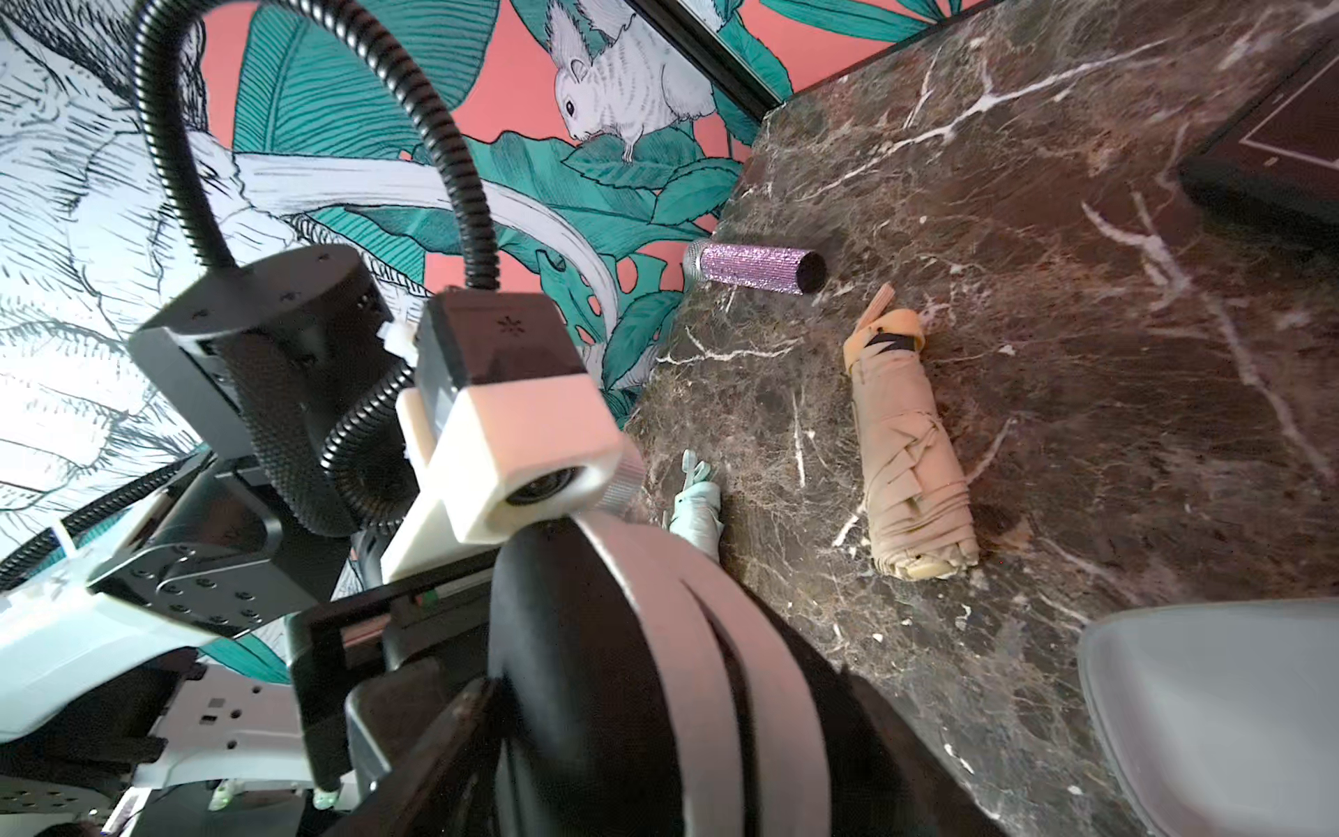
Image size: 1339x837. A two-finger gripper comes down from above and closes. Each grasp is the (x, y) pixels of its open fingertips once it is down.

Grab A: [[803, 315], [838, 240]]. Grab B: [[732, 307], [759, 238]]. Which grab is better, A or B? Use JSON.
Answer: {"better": "B", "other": "off_balance"}

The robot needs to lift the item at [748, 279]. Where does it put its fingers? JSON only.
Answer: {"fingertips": [[739, 309], [776, 238]]}

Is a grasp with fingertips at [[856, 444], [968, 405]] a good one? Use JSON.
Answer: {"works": true}

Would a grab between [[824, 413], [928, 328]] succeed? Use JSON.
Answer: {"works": false, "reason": "off_balance"}

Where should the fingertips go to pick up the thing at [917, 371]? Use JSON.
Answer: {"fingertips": [[854, 454], [984, 442]]}

